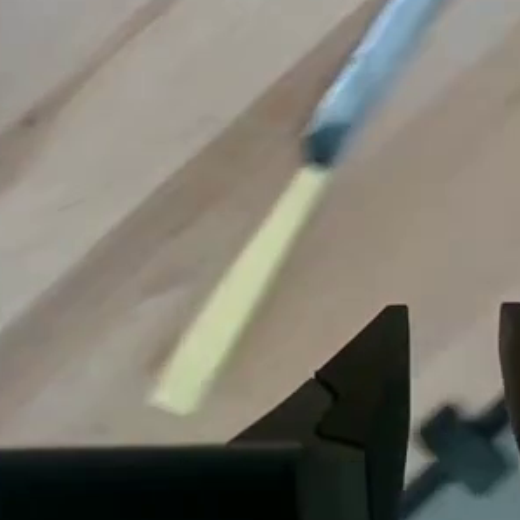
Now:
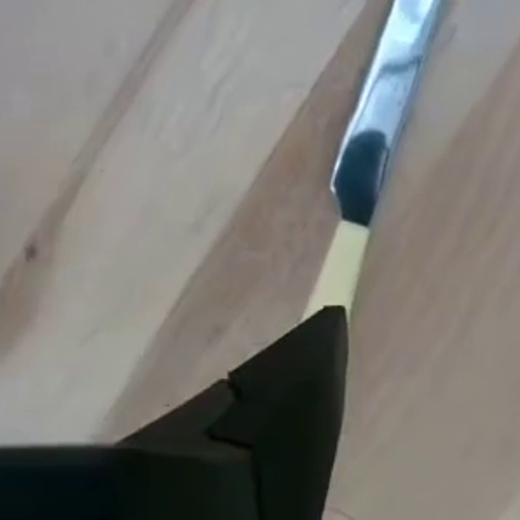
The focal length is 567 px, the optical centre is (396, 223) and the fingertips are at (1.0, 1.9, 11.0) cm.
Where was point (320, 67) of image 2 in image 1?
[319, 36]
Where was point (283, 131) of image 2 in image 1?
[277, 78]
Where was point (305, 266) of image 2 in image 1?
[266, 191]
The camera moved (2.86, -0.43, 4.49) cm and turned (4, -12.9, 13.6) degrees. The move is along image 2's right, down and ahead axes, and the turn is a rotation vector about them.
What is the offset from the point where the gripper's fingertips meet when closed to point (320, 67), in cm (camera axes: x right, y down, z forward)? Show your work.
In image 1: (319, 36)
Lens distortion: small
With the camera's turn undone = (319, 36) rotated by (-4, 12.9, -13.6) degrees = (410, 88)
Disparity in x = 410 - 320 = 90 px
Pixels from centre = 410 - 396 = 14 px
Depth = (focal length * move right - pixels from centre * move ahead) / disparity = (567 * 2.86 - 14 * 4.49) / 90 = (1621.62 - 62.86) / 90 = 1558.76 / 90 = 17.3 cm
Right of the camera = (x - centre x) * depth / focal length = (320 - 396) * 17.3 / 567 = -2.3 cm
Down from the camera = (y - centre y) * depth / focal length = (67 - 223) * 17.3 / 567 = -4.8 cm
Offset = (right, down, depth) - fingertips = (-2.3, -4.8, 17.3) - (1.0, 1.9, 11.0) = (-3.3, -6.7, 6.3) cm
Between the fingers? no
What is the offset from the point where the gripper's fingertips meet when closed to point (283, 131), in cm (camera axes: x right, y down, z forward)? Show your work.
In image 1: (277, 78)
Lens distortion: small
With the camera's turn undone = (277, 78) rotated by (-4, 12.9, -13.6) degrees = (381, 138)
Disparity in x = 381 - 283 = 98 px
Pixels from centre = 381 - 396 = -15 px
Depth = (focal length * move right - pixels from centre * move ahead) / disparity = (567 * 2.86 - (-15) * 4.49) / 98 = (1621.62 - (-67.35)) / 98 = 1688.97 / 98 = 17.2 cm
Right of the camera = (x - centre x) * depth / focal length = (283 - 396) * 17.2 / 567 = -3.4 cm
Down from the camera = (y - centre y) * depth / focal length = (131 - 223) * 17.2 / 567 = -2.8 cm
Offset = (right, down, depth) - fingertips = (-3.4, -2.8, 17.2) - (1.0, 1.9, 11.0) = (-4.4, -4.7, 6.2) cm
Between the fingers? no
